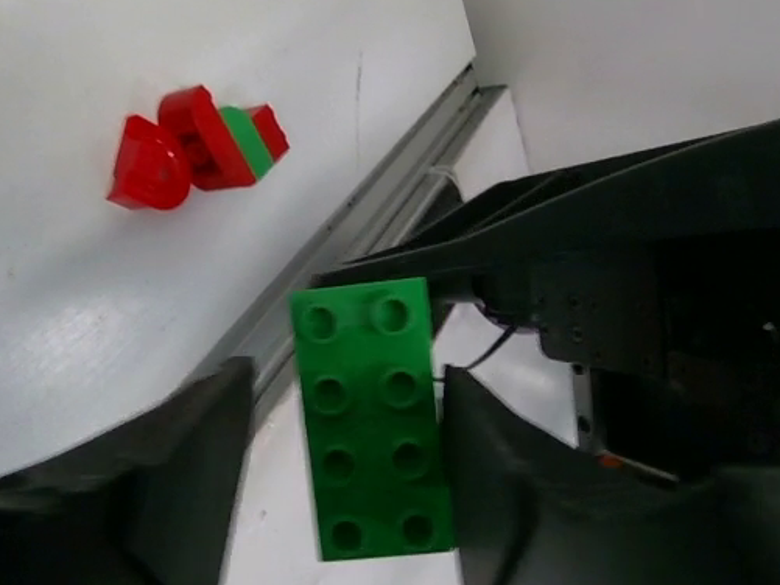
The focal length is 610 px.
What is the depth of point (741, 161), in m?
0.121
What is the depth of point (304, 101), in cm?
43.9
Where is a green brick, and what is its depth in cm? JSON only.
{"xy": [361, 335], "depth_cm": 13.8}
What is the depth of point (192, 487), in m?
0.097
